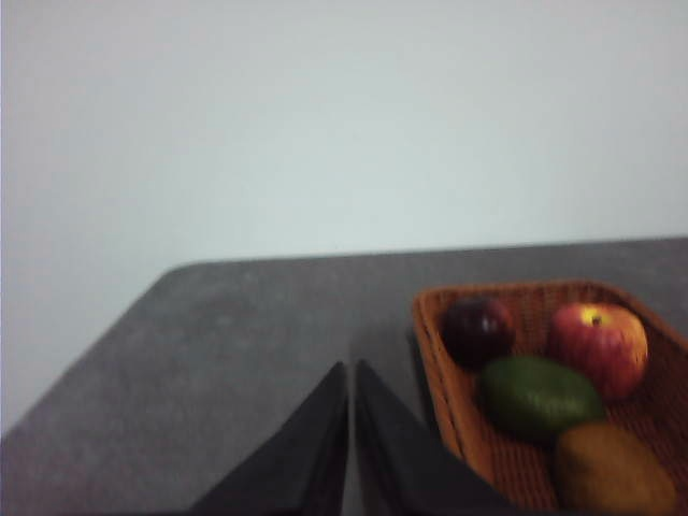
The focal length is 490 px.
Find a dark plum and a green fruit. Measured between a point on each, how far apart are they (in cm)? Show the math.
Dark plum: pixel (478, 329), depth ≈ 40.6 cm
Green fruit: pixel (536, 396), depth ≈ 32.3 cm
Offset across the image ≈ 3.6 cm
Depth offset = 40.6 − 32.3 = 8.3 cm
Distance = √(offset across the image² + depth offset²) = √(3.6² + 8.3²) = 9.0 cm
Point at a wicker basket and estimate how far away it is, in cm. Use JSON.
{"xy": [452, 398], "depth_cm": 31.4}
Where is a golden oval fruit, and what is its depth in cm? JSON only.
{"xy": [608, 468], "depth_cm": 25.9}
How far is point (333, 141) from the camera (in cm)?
69.9
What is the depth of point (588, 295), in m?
0.459
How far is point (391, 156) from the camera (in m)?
0.711
